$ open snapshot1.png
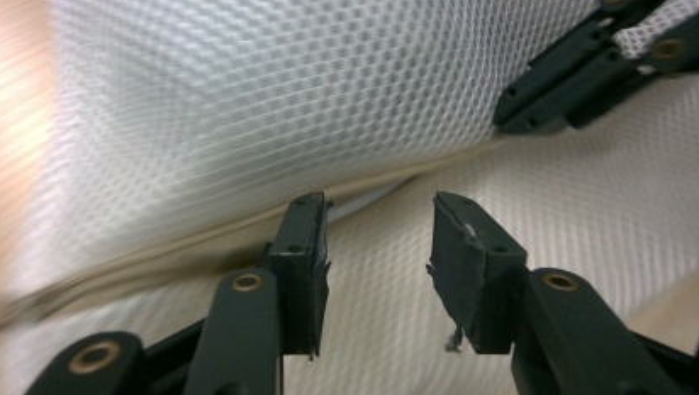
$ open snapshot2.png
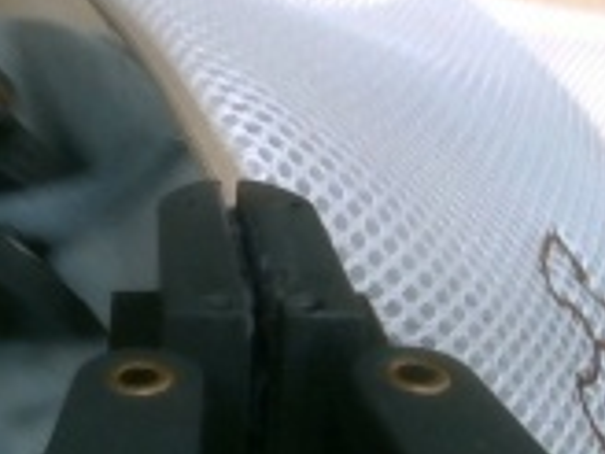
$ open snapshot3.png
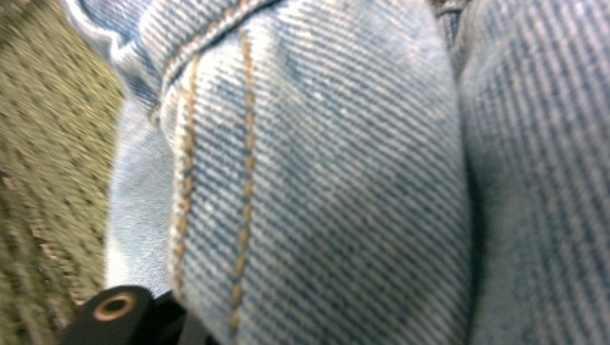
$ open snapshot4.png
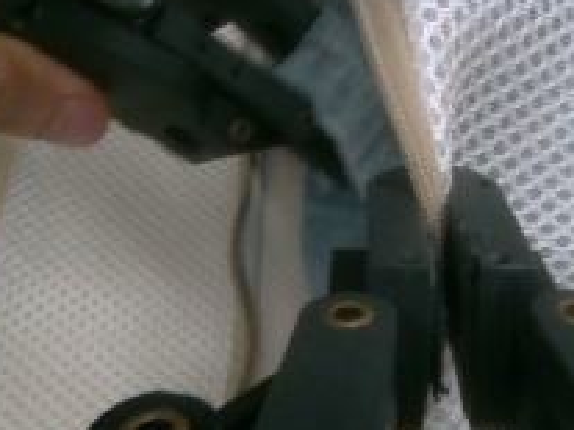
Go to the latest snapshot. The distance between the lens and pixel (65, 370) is 20.5 cm.
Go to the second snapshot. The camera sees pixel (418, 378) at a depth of 7.5 cm.
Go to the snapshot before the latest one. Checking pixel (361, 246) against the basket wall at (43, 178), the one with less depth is pixel (361, 246).
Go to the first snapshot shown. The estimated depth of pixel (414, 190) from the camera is 14.7 cm.
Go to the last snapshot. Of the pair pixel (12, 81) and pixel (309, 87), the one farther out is pixel (309, 87).
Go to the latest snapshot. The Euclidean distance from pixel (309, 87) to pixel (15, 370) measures 12.8 cm.
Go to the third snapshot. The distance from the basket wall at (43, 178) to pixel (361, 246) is 21.7 cm.
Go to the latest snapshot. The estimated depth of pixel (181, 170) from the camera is 22.7 cm.
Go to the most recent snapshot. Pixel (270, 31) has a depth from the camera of 18.0 cm.
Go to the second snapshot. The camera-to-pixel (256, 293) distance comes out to 8.4 cm.
